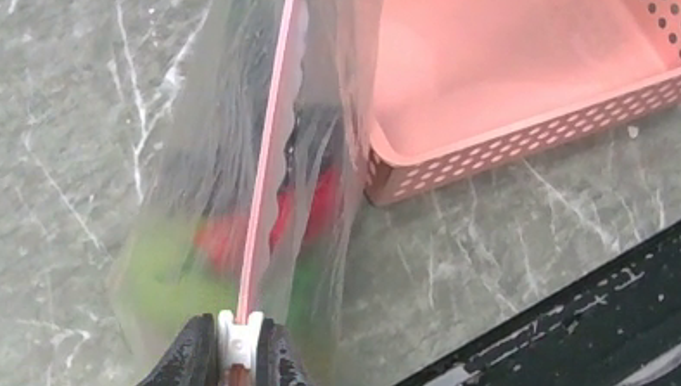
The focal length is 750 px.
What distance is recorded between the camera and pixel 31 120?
1.643 feet

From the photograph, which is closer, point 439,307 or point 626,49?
point 439,307

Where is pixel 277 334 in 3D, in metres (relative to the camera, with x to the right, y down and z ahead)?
(-0.011, 0.025, 0.130)

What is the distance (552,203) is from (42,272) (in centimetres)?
35.0

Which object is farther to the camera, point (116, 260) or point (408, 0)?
point (408, 0)

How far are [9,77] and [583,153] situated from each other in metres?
0.415

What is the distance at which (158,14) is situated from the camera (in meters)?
0.555

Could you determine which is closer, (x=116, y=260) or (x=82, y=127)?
(x=116, y=260)

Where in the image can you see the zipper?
[282,64]

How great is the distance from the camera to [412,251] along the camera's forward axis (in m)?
0.506

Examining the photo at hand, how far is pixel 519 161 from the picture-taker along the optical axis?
1.808 ft

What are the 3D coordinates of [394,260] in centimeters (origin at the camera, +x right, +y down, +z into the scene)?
(3.5, 4.5, 50.1)

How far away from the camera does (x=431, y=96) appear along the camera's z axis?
0.560 m

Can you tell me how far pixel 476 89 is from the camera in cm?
57.0

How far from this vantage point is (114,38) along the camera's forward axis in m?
0.540

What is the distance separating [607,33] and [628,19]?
0.079 feet

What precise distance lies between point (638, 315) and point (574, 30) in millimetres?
230

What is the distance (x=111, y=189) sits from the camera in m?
0.489
